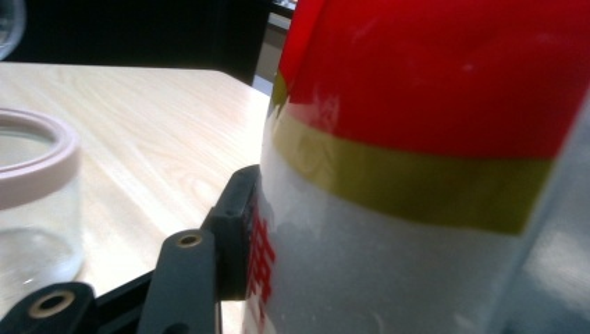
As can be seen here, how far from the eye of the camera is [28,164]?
0.133 meters

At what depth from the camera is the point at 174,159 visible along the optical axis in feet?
1.140

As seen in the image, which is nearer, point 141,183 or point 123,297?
point 123,297

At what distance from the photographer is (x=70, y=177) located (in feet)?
0.497

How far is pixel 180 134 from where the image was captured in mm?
401

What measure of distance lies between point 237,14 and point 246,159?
1041mm

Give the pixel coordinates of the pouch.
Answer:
[433, 173]

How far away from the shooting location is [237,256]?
3.10 inches

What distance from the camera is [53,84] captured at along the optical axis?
41.8 centimetres

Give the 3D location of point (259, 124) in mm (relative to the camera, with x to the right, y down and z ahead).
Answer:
(-59, -71, 510)

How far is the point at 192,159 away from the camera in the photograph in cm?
35.9

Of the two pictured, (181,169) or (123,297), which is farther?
(181,169)

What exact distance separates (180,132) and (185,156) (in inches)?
2.50

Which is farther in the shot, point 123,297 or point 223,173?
point 223,173

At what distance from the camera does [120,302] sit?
6.5cm

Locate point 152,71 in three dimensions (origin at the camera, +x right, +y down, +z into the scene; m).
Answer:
(-0.275, -0.185, 0.584)

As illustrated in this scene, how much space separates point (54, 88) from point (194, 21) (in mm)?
809
